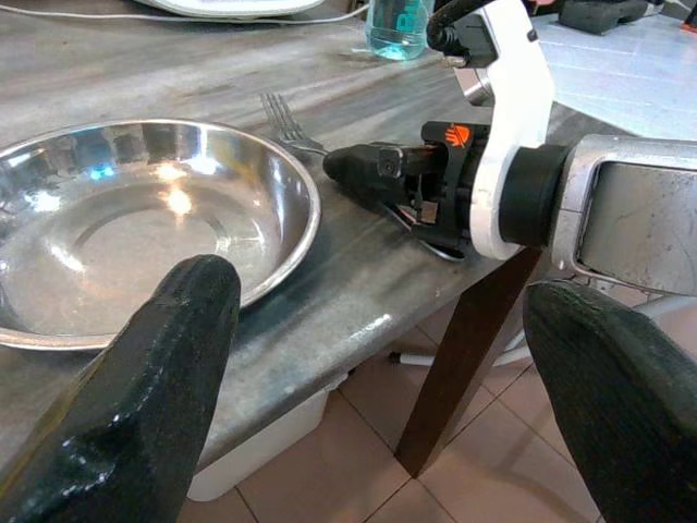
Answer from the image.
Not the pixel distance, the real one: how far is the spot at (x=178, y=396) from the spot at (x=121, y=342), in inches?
0.5 inches

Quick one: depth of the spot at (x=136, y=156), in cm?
24.4 centimetres

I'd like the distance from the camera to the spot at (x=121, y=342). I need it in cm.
6.5 centimetres

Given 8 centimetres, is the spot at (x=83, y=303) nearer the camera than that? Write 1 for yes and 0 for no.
0

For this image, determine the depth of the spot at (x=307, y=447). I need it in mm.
813 millimetres

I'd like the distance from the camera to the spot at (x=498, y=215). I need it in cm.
19.3 centimetres

